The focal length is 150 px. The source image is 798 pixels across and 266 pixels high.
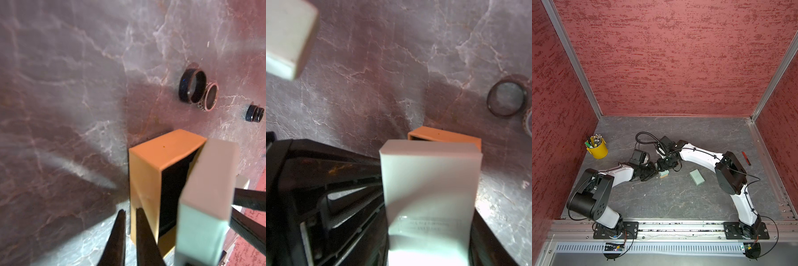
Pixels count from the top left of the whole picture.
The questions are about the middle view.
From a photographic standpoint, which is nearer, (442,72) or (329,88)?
(442,72)

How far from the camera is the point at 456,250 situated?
7.8cm

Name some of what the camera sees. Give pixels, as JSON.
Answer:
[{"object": "mint-green lift-off lid box", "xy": [429, 182]}]

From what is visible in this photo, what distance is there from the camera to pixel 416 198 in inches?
3.05

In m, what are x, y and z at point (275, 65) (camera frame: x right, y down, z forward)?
(-0.046, -0.024, 0.066)

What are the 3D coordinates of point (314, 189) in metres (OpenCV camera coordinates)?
(-0.039, 0.025, 0.080)

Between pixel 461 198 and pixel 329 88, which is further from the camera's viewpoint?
pixel 329 88

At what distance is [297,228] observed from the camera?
7.8cm

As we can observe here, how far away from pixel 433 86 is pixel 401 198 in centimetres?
7.6

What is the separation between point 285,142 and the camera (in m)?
0.105

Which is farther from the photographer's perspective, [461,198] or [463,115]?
[463,115]

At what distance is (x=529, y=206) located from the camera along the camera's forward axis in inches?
3.73

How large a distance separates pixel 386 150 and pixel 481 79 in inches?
3.03

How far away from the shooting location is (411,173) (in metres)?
0.075

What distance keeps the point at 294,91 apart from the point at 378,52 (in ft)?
0.398

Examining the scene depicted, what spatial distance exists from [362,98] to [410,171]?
0.095 meters

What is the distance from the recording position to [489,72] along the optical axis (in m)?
0.090

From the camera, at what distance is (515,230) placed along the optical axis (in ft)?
0.341
